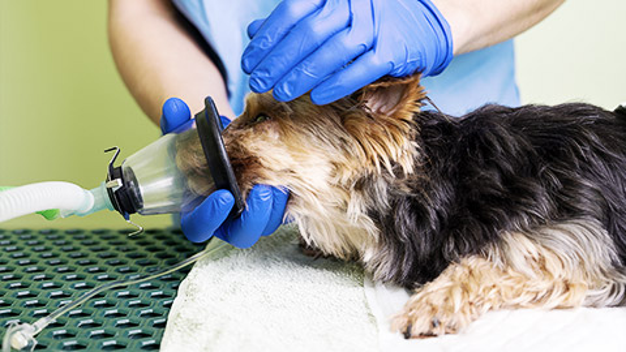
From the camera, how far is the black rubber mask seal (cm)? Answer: About 69.7cm
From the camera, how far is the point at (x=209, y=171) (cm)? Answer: About 72.0cm
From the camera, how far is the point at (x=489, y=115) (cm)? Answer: About 78.5cm
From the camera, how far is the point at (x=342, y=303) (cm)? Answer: About 72.5cm
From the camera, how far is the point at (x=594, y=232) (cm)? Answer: About 71.8cm
